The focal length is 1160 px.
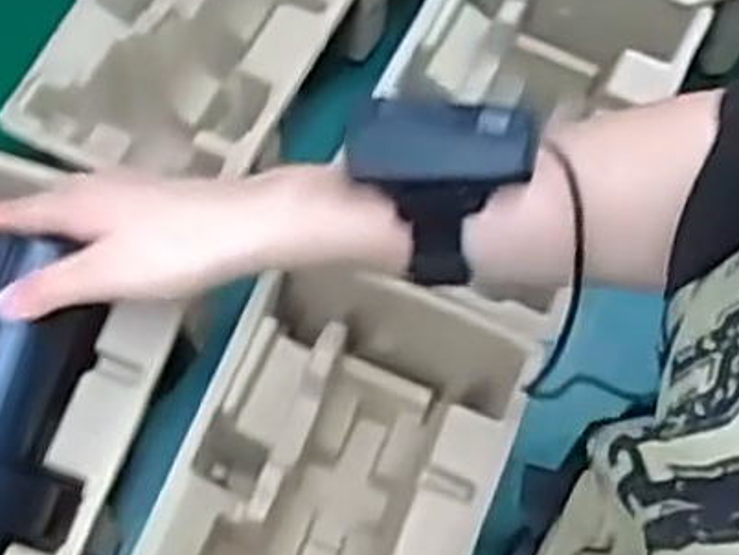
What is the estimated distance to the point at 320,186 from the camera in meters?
0.49

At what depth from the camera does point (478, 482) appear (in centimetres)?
55.9

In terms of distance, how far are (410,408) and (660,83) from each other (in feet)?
0.71

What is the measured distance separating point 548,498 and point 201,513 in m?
0.16

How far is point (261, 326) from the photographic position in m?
0.57

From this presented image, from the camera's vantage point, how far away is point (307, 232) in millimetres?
474

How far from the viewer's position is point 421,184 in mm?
448

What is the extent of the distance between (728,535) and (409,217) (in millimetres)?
216

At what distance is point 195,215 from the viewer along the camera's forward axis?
49.2 cm

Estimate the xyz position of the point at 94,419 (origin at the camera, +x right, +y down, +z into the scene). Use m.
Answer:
(-0.130, 0.067, 0.533)

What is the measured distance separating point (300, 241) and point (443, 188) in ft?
0.21

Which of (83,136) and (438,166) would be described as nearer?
(438,166)

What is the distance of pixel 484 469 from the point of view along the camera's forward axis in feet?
1.83

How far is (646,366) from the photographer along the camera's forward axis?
0.66 meters

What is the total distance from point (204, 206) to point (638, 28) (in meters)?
0.31

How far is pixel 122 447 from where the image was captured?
1.745 ft

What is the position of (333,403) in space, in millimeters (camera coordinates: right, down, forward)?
(-21, 68, 629)

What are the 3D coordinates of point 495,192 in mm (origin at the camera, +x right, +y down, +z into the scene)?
(45, -32, 445)

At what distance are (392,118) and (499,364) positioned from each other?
22.0cm
